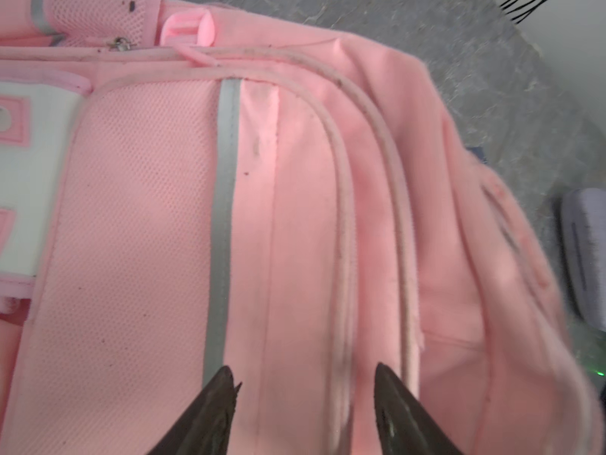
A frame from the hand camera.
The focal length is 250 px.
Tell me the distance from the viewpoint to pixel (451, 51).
~340 mm
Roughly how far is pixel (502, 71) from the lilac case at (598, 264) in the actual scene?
~257 mm
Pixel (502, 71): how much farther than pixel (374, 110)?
~239 mm
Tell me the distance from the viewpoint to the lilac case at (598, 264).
~279 mm
